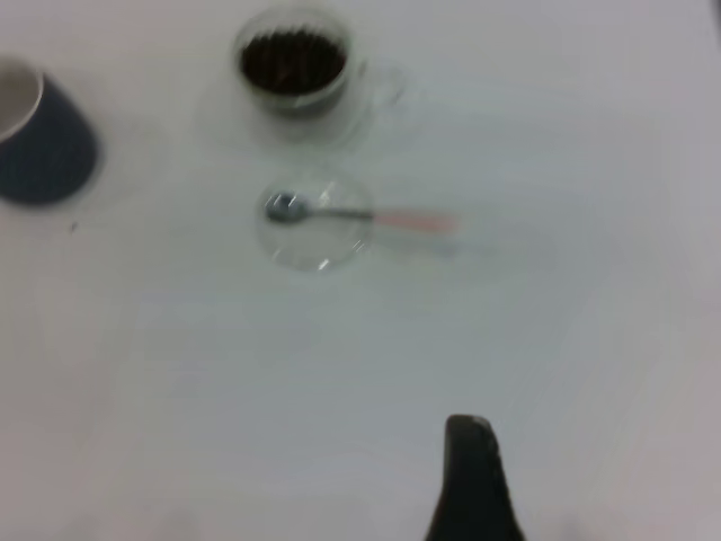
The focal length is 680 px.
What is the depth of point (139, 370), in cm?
47.2
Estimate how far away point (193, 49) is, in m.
0.574
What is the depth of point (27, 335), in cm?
48.2
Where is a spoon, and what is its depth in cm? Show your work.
Position in the image: (286, 207)
Edges: (265, 206), (450, 217)
Apparent size = √((450 - 265)² + (217 - 206)²) = 185 px
Physical size ≈ 13.9 cm
Distance = focal length × physical size / apparent size = 680 × 13.9 / 185 = 51.1 cm
